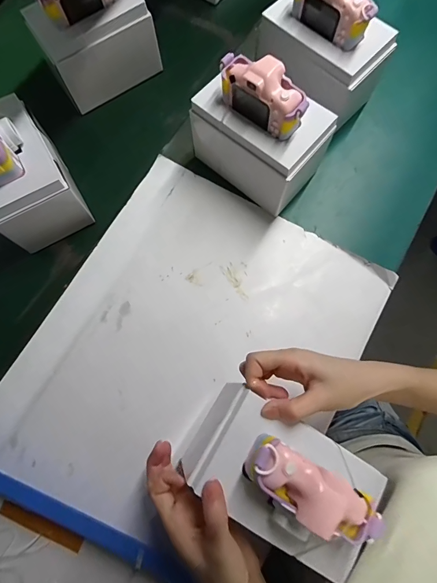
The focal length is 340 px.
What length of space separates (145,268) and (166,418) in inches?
7.13

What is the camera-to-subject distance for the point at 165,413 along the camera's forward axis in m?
0.378

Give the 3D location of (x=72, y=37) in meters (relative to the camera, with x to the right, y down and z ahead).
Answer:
(-0.184, -0.320, 0.422)

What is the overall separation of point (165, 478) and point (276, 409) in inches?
4.47

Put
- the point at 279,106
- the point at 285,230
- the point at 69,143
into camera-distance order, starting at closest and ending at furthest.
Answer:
the point at 279,106
the point at 285,230
the point at 69,143

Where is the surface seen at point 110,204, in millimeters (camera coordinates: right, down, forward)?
(-146, -118, 455)

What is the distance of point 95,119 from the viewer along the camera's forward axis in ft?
1.709

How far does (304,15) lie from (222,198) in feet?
0.740

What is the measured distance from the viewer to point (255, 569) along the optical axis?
0.274 m

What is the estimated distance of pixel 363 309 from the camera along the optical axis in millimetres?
406

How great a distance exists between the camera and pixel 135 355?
0.395 meters

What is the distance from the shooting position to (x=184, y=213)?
0.440 metres

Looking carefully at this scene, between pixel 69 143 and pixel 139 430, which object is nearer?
pixel 139 430

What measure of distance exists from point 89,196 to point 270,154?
0.844 feet

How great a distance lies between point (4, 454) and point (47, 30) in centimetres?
50.4

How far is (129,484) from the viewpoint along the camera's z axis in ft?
1.142

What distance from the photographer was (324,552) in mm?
260

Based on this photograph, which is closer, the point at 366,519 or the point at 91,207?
the point at 366,519

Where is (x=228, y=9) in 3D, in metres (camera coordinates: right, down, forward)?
(0.015, -0.450, 0.535)

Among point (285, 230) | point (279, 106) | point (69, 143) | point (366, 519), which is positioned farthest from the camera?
point (69, 143)

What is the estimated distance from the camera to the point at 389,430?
1.559 feet

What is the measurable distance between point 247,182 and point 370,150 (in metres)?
0.181

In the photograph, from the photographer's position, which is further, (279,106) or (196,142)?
(196,142)
